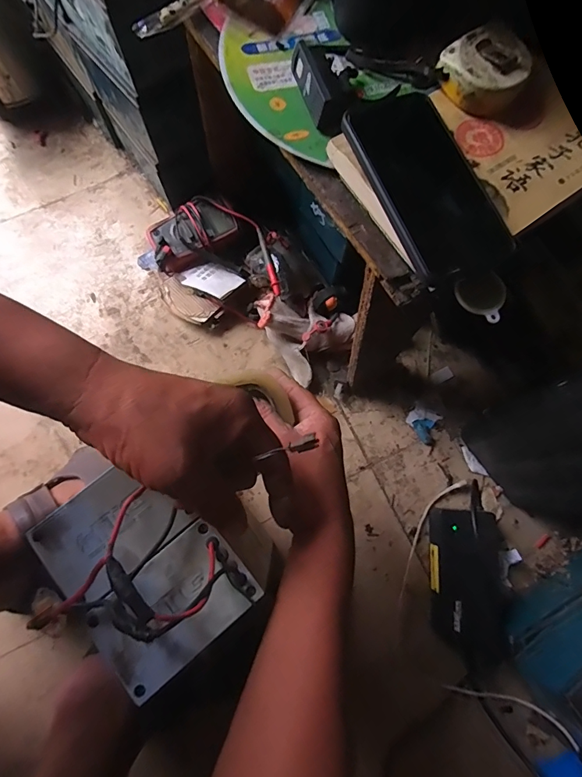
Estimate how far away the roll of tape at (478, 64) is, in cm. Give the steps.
Opposite edges: (451, 102), (517, 36)
Actual span ≈ 7.8 cm
Apparent span = √((517 - 451)² + (102 - 36)²) = 93 px
Focal length ≈ 410 px
Distance from the camera = focal length · actual span / apparent span = 410 · 7.8 / 93 = 34.4 cm
